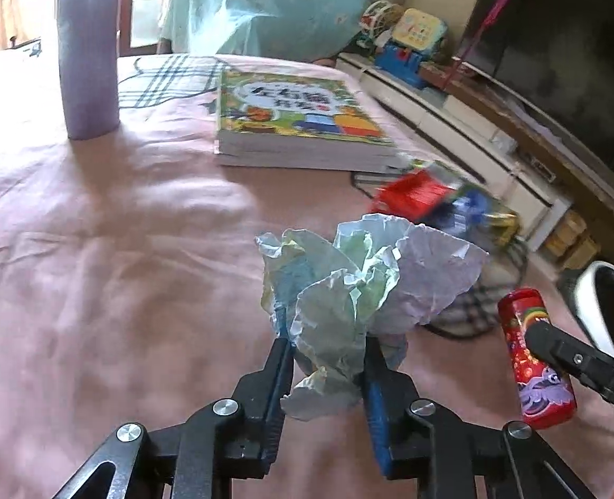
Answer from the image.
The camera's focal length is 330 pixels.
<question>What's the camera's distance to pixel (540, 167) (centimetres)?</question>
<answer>93.1 centimetres</answer>
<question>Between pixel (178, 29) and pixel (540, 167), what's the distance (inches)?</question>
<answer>76.9 inches</answer>
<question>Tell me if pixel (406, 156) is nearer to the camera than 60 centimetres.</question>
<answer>yep</answer>
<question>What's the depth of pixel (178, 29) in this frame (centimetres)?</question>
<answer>148.1 centimetres</answer>
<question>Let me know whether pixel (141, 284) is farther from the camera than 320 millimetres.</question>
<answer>nope</answer>
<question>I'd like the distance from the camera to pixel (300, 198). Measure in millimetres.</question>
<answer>247 millimetres</answer>
